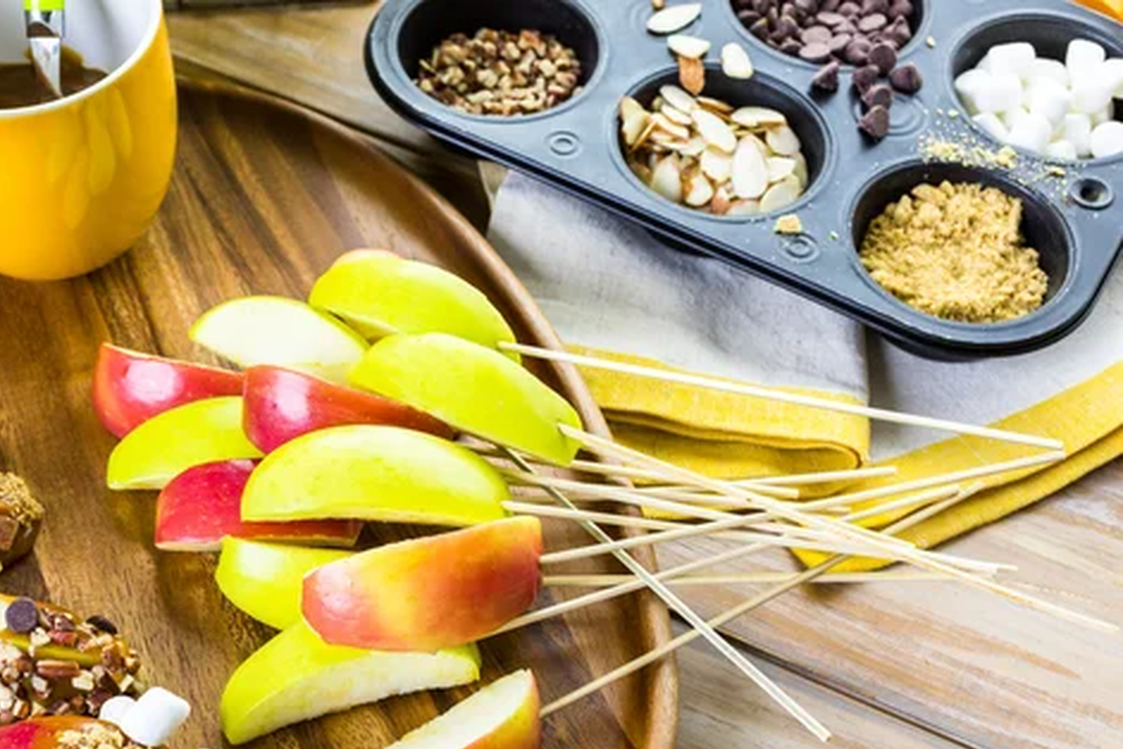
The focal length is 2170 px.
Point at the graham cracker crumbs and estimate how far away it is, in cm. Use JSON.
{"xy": [957, 254], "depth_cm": 69.9}
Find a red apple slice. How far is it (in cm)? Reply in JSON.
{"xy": [427, 587], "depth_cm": 55.7}
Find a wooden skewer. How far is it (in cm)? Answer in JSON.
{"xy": [780, 394], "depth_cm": 60.1}
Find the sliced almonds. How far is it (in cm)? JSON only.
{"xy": [714, 153], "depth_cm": 71.9}
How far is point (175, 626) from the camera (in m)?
0.61
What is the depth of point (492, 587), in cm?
56.6
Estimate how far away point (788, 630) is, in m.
0.64
